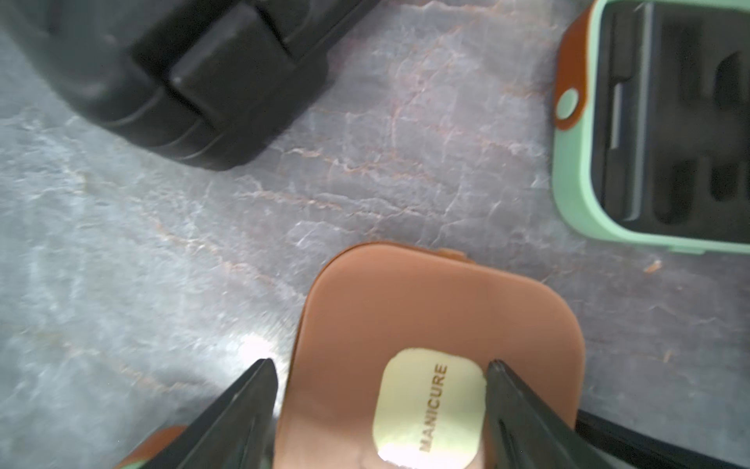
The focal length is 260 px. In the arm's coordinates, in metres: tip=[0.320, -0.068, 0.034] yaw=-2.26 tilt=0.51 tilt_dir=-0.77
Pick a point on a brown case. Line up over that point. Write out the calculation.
Brown case: pixel (391, 298)
Going straight down, the gripper lands at: (377, 375)
Gap right in the picture ≈ 0.005 m
Gap up in the picture ≈ 0.026 m
Picture right, in the arm's axes = (cos(yaw), sin(yaw)) = (cos(-2.26), sin(-2.26)) = (-0.636, -0.772)
Picture up, in the arm's axes = (-sin(yaw), cos(yaw)) = (0.772, -0.636)
Move = gap right × picture right + gap up × picture up = 0.005 × (-0.636, -0.772) + 0.026 × (0.772, -0.636) = (0.017, -0.020) m
Target = tip + move = (0.320, -0.068) + (0.017, -0.020) = (0.337, -0.088) m
Distance to move = √(0.017² + (-0.020)²) = 0.026 m
Lined up already (within 0.02 m)? 0.026 ≥ 0.02, so no
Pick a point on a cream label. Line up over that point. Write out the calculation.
Cream label: pixel (428, 422)
Going straight down, the gripper lands at: (377, 375)
Gap right in the picture ≈ 0.018 m
Gap up in the picture ≈ -0.016 m
Picture right, in the arm's axes = (cos(yaw), sin(yaw)) = (cos(-2.26), sin(-2.26)) = (-0.636, -0.772)
Picture up, in the arm's axes = (-sin(yaw), cos(yaw)) = (0.772, -0.636)
Move = gap right × picture right + gap up × picture up = 0.018 × (-0.636, -0.772) + (-0.016) × (0.772, -0.636) = (-0.024, -0.004) m
Target = tip + move = (0.320, -0.068) + (-0.024, -0.004) = (0.296, -0.072) m
Distance to move = √((-0.024)² + (-0.004)²) = 0.024 m
Lined up already (within 0.02 m)? 0.024 ≥ 0.02, so no
